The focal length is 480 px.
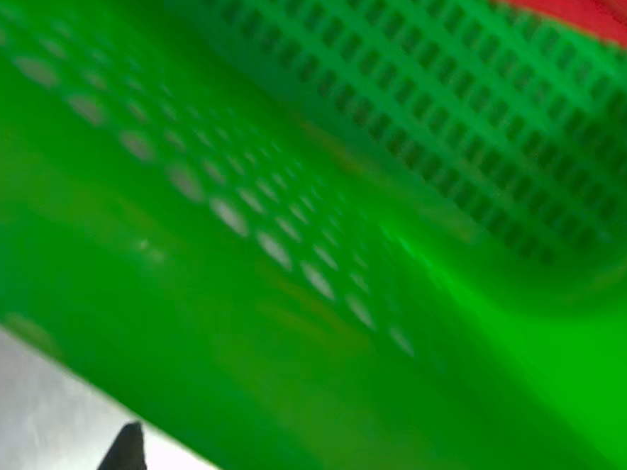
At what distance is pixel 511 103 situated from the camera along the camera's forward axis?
0.490ft

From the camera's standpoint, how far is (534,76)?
148 mm

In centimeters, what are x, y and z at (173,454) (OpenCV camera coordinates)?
(-4.6, 6.5, 15.3)

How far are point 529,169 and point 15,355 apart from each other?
0.164 metres

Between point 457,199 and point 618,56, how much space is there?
0.058 metres

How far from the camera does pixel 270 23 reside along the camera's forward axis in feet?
0.421

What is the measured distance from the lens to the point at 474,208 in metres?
0.155

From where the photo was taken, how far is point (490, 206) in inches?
6.14

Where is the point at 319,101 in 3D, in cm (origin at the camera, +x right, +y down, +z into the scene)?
(0.1, -3.6, 13.6)

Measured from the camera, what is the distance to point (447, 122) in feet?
0.482

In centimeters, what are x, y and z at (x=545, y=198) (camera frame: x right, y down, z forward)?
(6.8, -1.2, 16.0)

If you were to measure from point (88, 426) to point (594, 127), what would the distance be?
0.175m

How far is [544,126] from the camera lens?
0.503 feet

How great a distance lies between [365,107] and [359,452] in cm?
10.1

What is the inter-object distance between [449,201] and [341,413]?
0.348 ft

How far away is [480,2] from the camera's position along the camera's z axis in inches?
5.42

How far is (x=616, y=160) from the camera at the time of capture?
6.30 inches
